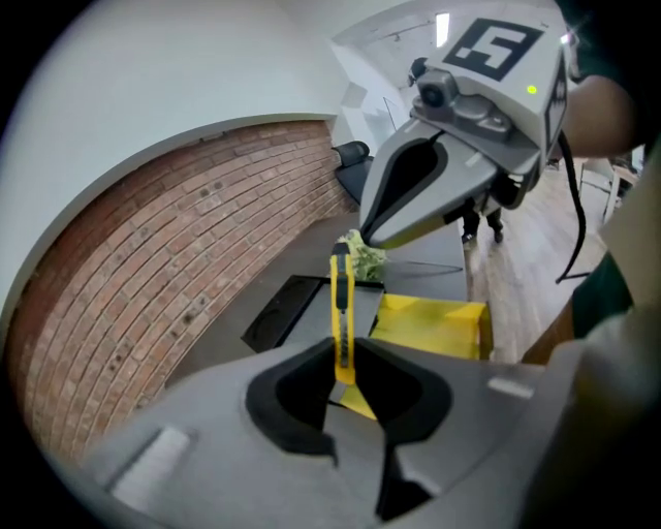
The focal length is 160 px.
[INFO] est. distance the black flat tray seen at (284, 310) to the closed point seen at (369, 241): 26.8 cm
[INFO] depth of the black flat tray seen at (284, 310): 31.9 cm
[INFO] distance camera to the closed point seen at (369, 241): 12.2 cm
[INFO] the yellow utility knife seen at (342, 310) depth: 12.2 cm
